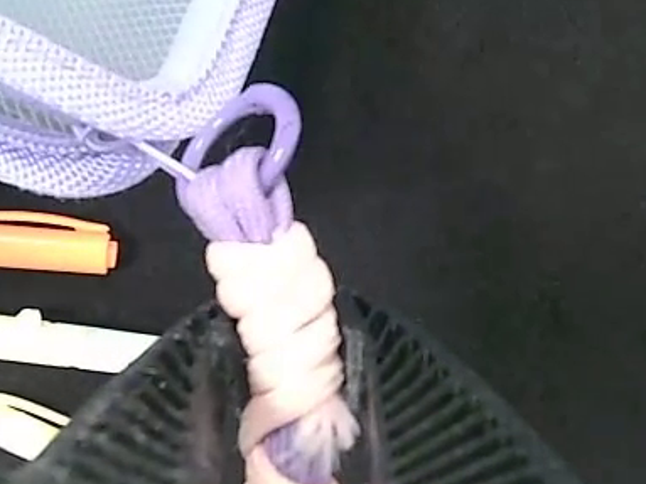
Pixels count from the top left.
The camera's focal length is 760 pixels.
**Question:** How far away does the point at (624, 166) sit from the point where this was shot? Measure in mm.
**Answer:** The camera is 257 mm from the point at (624, 166).

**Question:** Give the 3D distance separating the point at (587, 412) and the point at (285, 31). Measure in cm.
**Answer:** About 16.1 cm, straight-line.

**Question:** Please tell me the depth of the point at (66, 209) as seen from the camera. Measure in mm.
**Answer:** 227 mm, roughly.

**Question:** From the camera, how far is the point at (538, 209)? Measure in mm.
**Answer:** It's about 252 mm away.

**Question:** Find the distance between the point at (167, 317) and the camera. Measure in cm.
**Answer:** About 23.3 cm.

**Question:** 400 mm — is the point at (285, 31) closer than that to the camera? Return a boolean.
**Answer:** True

